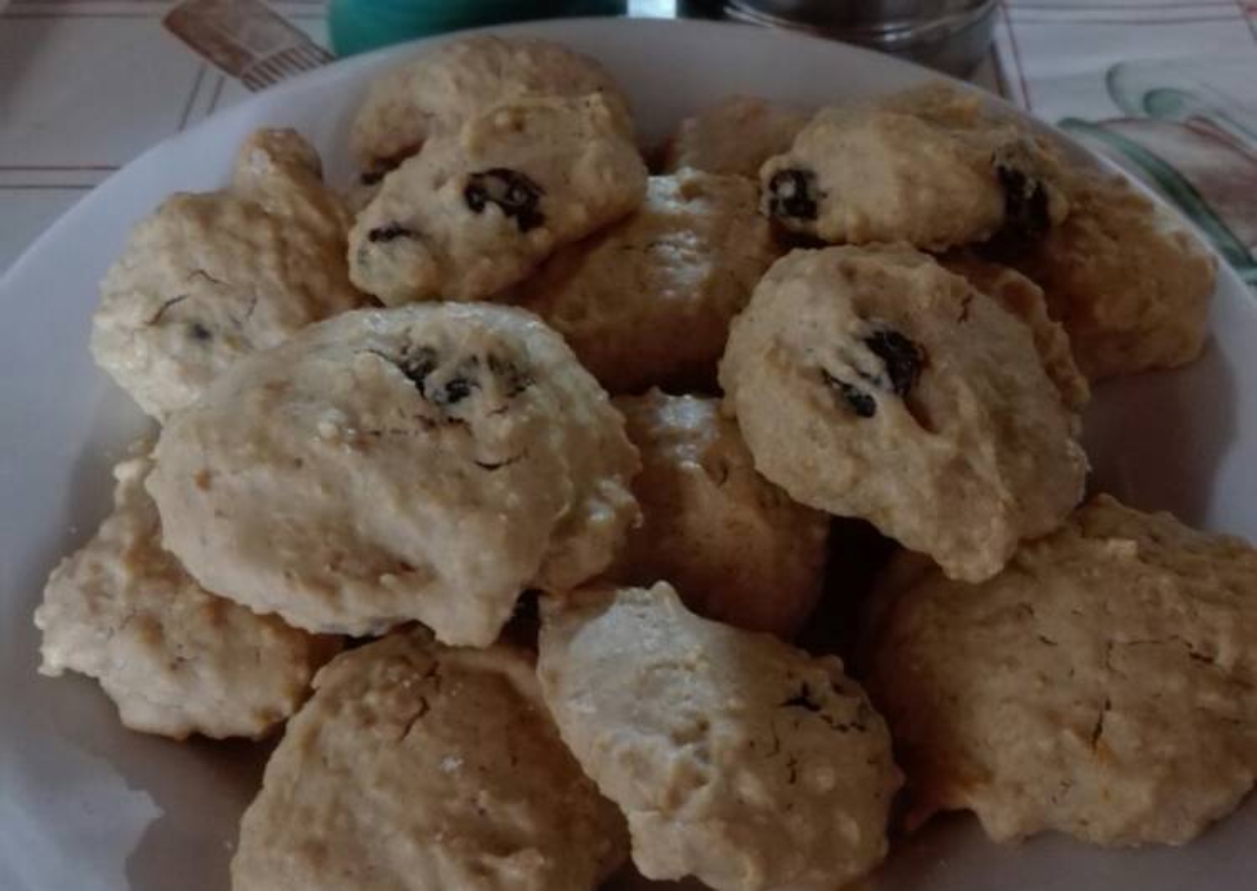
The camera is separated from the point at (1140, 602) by 28.7 centimetres.
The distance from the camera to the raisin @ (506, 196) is 31.3 centimetres.
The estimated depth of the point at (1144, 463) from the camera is 33.7 centimetres.
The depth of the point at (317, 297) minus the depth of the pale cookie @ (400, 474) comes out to 4.5 centimetres.
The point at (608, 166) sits 31.7 centimetres from the camera.
